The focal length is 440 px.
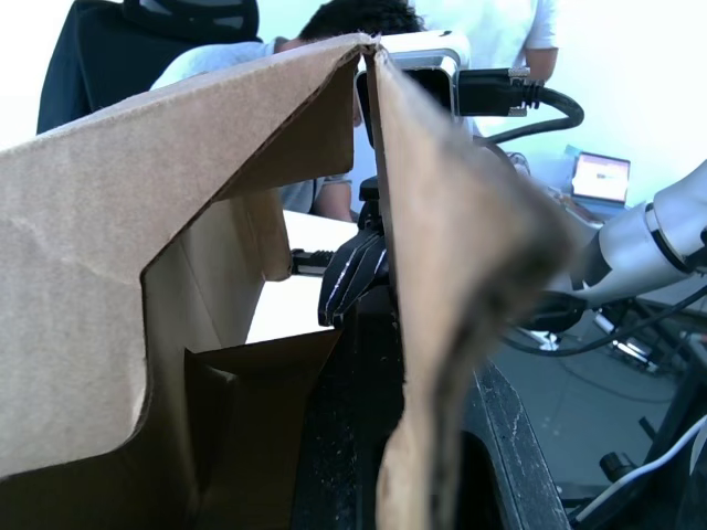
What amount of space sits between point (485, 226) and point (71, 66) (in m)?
0.978

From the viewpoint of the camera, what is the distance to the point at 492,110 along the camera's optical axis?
0.561ft

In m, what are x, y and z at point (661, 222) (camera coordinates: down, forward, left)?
(-0.028, 0.300, -0.215)

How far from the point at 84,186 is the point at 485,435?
6.2cm

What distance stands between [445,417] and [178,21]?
1.050 m

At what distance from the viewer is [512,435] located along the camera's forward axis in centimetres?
6.1

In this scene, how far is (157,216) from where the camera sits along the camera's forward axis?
5.4cm

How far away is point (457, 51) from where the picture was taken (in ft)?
0.546

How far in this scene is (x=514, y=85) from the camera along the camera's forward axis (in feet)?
0.543

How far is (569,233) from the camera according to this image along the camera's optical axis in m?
0.051

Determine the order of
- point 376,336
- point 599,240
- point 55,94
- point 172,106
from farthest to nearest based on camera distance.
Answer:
point 55,94 > point 599,240 > point 376,336 > point 172,106

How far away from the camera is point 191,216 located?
0.055 meters

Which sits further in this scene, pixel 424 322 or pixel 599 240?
pixel 599 240

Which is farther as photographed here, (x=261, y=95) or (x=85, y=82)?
(x=85, y=82)

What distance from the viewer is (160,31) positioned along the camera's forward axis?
0.874m

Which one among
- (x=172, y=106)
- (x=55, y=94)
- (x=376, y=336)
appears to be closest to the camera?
(x=172, y=106)

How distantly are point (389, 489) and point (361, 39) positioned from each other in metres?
0.062

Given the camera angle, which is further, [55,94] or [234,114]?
[55,94]

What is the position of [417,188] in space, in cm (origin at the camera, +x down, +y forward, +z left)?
(-1.1, 6.6, -1.0)

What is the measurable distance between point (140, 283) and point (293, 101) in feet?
0.099

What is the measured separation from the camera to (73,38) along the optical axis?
790 millimetres

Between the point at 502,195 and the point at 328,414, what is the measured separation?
0.039 meters

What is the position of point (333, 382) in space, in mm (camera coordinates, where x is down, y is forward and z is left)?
(18, 67, 3)
